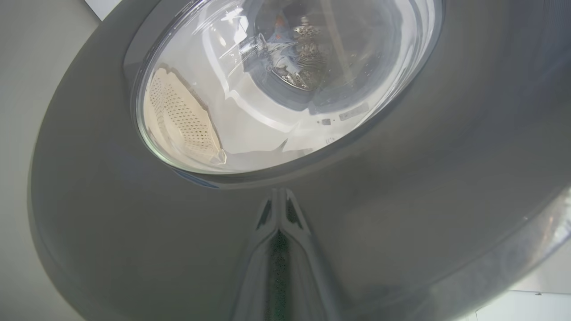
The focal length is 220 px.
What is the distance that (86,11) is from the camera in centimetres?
43.7
